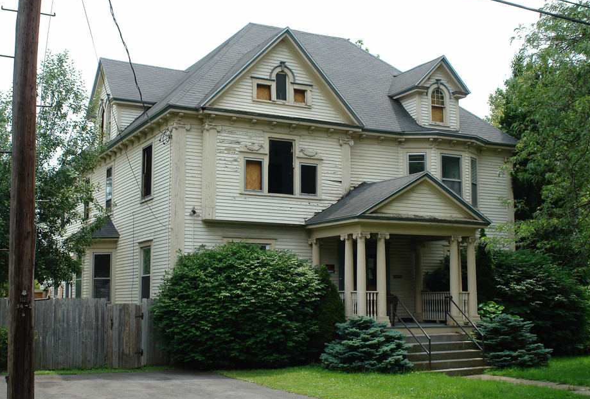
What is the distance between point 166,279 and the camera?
1756 cm

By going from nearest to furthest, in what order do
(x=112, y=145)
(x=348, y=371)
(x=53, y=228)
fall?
(x=348, y=371) → (x=53, y=228) → (x=112, y=145)

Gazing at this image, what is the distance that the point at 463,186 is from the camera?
908 inches

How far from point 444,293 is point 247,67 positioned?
9453mm

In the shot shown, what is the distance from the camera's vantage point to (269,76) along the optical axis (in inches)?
803

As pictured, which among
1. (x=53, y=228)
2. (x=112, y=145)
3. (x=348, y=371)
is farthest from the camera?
(x=112, y=145)

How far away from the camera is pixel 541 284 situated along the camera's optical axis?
66.9ft

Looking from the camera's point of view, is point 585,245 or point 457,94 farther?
point 457,94

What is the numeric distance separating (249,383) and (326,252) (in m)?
7.41

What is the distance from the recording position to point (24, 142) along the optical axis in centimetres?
833

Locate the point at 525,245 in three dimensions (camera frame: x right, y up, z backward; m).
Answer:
(8.93, -1.78, -25.16)

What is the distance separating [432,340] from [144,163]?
1069 cm

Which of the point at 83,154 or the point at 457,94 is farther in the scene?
the point at 457,94

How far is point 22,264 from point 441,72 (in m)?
18.8

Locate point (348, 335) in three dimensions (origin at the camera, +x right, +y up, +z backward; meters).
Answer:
(1.38, -3.51, -16.67)

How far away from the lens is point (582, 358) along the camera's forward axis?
19.7m

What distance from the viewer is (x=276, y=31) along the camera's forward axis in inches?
999

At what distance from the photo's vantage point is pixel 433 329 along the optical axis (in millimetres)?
19001

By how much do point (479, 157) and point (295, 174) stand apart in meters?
7.96

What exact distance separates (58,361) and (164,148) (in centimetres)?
685

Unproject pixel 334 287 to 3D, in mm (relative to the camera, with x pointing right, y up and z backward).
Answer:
(1090, -2440, -17824)

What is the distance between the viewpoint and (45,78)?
18.9 metres
